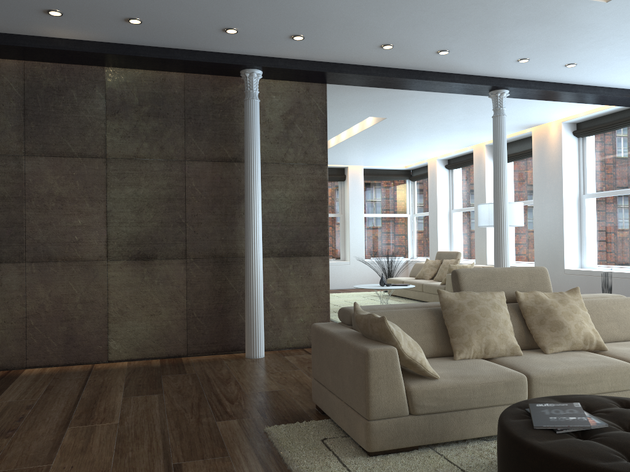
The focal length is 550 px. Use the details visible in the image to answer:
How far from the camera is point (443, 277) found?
10.0m

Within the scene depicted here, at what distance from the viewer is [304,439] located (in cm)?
312

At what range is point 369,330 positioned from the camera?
10.0 ft

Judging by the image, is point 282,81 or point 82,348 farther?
point 282,81

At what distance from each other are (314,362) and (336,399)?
465 mm

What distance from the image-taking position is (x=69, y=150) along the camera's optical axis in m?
5.25

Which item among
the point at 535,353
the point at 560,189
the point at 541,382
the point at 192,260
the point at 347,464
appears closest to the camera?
the point at 347,464

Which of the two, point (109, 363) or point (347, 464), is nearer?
point (347, 464)

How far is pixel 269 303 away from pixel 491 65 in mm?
3454

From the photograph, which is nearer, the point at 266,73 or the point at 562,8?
the point at 562,8

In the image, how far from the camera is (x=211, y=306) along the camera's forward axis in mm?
5624

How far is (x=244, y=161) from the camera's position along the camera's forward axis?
575 cm

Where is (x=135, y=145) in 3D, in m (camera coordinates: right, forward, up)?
(-1.79, 5.43, 0.90)

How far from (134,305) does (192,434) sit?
241cm

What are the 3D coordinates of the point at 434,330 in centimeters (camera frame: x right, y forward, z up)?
(79, 359, -62)

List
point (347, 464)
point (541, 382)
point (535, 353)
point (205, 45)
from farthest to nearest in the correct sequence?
point (205, 45), point (535, 353), point (541, 382), point (347, 464)

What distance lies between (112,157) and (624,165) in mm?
7015

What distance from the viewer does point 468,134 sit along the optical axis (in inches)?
376

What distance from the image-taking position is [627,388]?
3334 mm

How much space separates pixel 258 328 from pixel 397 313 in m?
2.20

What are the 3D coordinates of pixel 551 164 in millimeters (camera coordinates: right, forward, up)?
(3844, 8867, 1165)

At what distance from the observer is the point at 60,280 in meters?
5.21

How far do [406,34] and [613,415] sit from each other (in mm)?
3614
